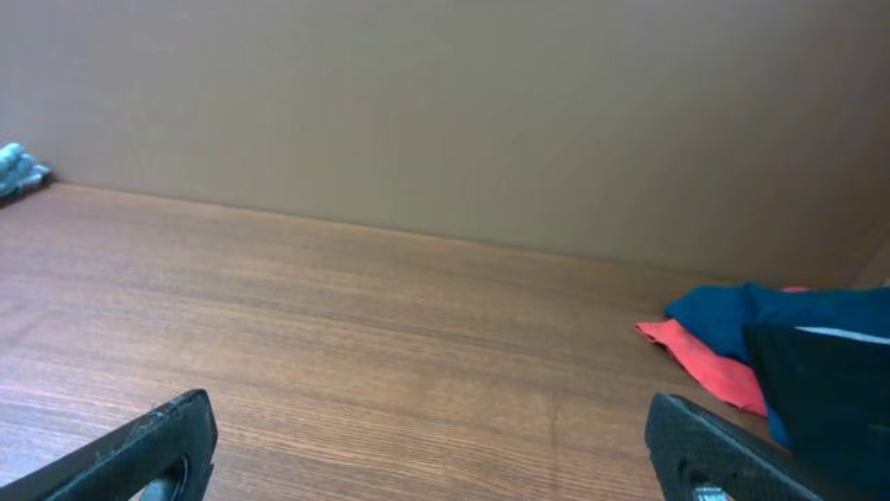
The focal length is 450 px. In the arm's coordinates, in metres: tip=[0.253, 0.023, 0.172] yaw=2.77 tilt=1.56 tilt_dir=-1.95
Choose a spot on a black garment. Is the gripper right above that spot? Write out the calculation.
Black garment: pixel (828, 376)
Where the gripper would land: below the image
Error right in the image ≈ 0.325 m
Error up in the image ≈ 0.209 m
Image right, in the arm's axes = (cos(yaw), sin(yaw)) = (cos(2.77), sin(2.77)) = (-0.932, 0.363)
Image up, in the arm's axes = (-sin(yaw), cos(yaw)) = (-0.363, -0.932)
Move = error right × image right + error up × image up = 0.325 × (-0.932, 0.363) + 0.209 × (-0.363, -0.932) = (-0.379, -0.077) m
Goal = tip + move = (0.253, 0.023) + (-0.379, -0.077) = (-0.126, -0.054) m
Distance to move = √((-0.379)² + (-0.077)²) = 0.387 m
Lined up (within 0.02 m)? 0.387 ≥ 0.02, so no
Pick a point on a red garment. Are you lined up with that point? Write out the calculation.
Red garment: pixel (709, 365)
Where the gripper would land: below the image
Error right in the image ≈ 0.275 m
Error up in the image ≈ 0.267 m
Image right, in the arm's axes = (cos(yaw), sin(yaw)) = (cos(2.77), sin(2.77)) = (-0.932, 0.363)
Image up, in the arm's axes = (-sin(yaw), cos(yaw)) = (-0.363, -0.932)
Move = error right × image right + error up × image up = 0.275 × (-0.932, 0.363) + 0.267 × (-0.363, -0.932) = (-0.353, -0.149) m
Goal = tip + move = (0.253, 0.023) + (-0.353, -0.149) = (-0.100, -0.126) m
Distance to move = √((-0.353)² + (-0.149)²) = 0.383 m
Lined up (within 0.02 m)? 0.383 ≥ 0.02, so no
